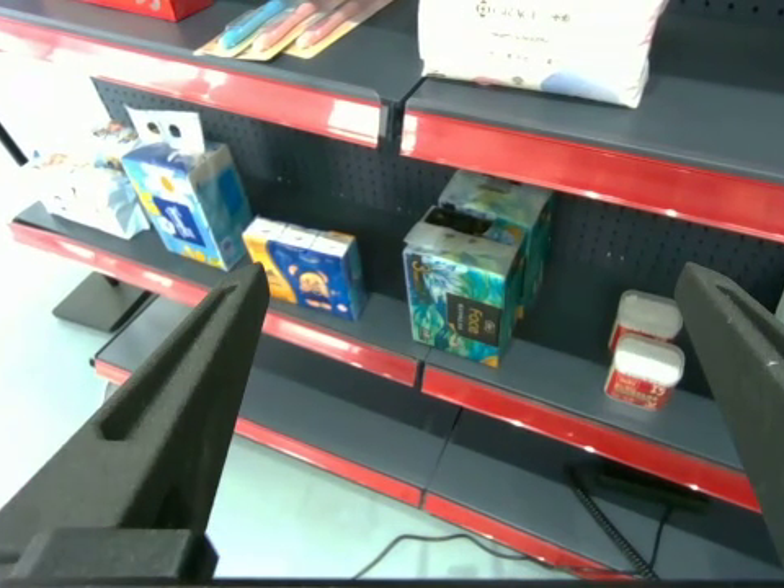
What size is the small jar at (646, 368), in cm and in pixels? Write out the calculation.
Real span ≈ 8.6 cm
Edges: (636, 404), (655, 340)
Span in the image = sqrt((655 - 636)^2 + (404 - 340)^2) = 67 px
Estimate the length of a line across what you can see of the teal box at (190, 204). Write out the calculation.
Real span ≈ 15.0 cm
Edges: (152, 223), (239, 182)
Span in the image = sqrt((239 - 152)^2 + (223 - 182)^2) = 96 px
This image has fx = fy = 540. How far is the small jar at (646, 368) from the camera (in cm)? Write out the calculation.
Distance from the camera = focal length * real span / span in the image = 540 * 8.6 / 67 = 69.3 cm
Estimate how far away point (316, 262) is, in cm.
70.8
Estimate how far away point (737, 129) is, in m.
0.427
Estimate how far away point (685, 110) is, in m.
0.448
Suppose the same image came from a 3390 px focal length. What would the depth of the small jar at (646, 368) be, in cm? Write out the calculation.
Distance from the camera = focal length * real span / span in the image = 3390 * 8.6 / 67 = 435.1 cm
